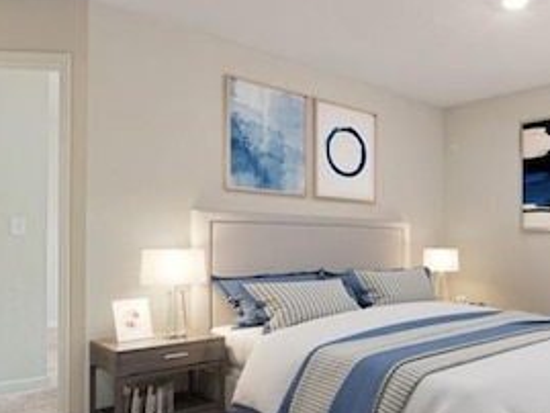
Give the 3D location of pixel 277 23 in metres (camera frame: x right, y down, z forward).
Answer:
(0.06, -1.17, 3.67)

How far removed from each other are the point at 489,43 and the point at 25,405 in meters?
4.01

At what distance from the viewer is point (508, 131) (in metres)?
4.71

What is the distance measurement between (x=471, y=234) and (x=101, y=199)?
3.23m

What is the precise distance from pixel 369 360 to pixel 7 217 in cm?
322

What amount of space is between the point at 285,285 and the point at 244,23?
1715 millimetres

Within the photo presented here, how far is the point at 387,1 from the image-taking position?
124 inches

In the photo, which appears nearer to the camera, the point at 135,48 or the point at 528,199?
the point at 135,48

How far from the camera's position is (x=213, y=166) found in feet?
13.1

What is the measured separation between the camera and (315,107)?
14.6ft

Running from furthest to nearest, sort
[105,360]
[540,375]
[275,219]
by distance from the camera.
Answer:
[275,219]
[105,360]
[540,375]

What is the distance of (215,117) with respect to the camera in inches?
158

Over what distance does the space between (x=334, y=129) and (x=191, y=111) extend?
121 cm

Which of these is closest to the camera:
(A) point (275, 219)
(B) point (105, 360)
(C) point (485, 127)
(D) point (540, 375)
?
(D) point (540, 375)

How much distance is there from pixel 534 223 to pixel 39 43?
12.5ft

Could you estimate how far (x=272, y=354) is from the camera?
2.92 meters

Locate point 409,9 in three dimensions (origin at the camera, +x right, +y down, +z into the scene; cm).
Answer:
(83, -119, 323)

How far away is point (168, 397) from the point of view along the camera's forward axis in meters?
3.31

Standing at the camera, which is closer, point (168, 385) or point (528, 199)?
point (168, 385)

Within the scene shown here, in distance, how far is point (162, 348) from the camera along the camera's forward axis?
10.6 ft

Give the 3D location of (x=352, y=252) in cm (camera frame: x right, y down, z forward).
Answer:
(68, 39, 451)

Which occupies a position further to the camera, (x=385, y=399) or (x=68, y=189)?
(x=68, y=189)

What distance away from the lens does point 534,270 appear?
14.3 feet
